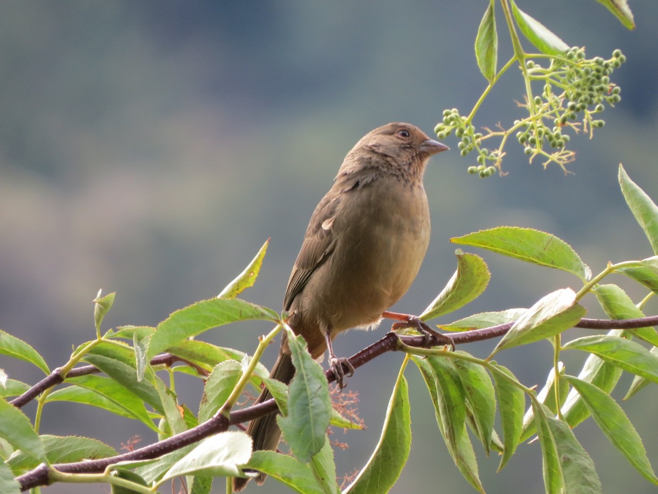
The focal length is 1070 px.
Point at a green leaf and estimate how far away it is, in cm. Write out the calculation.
Location: (529, 247)
Opposite edges: (451, 238), (588, 267)
Apparent size = sqrt((588 - 451)^2 + (267 - 238)^2) = 140 px
Actual size ≈ 6.4 cm
Depth = focal length * actual size / apparent size = 1070 * 6.4 / 140 = 48.9 cm
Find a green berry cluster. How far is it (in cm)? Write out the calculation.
Location: (545, 110)
Opposite edges: (461, 155), (625, 60)
Apparent size = sqrt((625 - 461)^2 + (155 - 60)^2) = 190 px
Actual size ≈ 10.6 cm
Depth = focal length * actual size / apparent size = 1070 * 10.6 / 190 = 59.7 cm
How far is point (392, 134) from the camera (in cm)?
89.7
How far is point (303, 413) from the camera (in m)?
0.43
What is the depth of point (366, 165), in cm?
83.0
